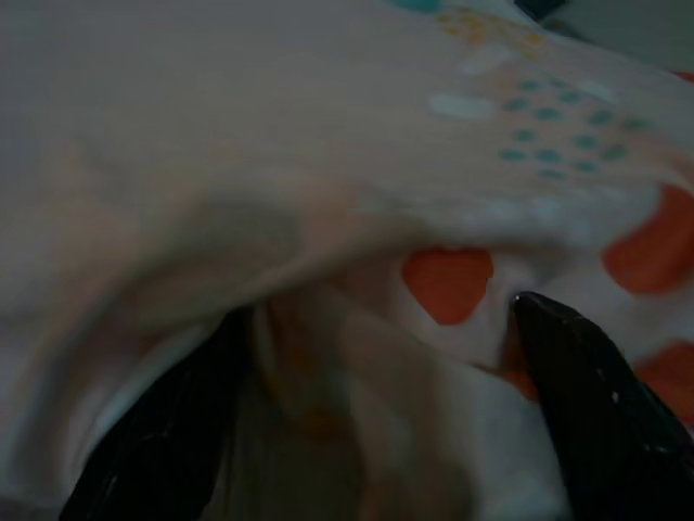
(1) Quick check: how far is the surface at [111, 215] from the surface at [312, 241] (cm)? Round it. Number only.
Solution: 4
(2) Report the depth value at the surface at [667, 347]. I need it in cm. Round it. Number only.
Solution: 11
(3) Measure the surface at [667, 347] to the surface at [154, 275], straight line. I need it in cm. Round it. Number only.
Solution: 12
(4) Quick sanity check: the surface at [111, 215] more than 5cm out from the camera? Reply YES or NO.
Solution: YES.
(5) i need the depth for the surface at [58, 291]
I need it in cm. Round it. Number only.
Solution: 8
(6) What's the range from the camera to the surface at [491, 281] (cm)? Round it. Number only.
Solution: 11
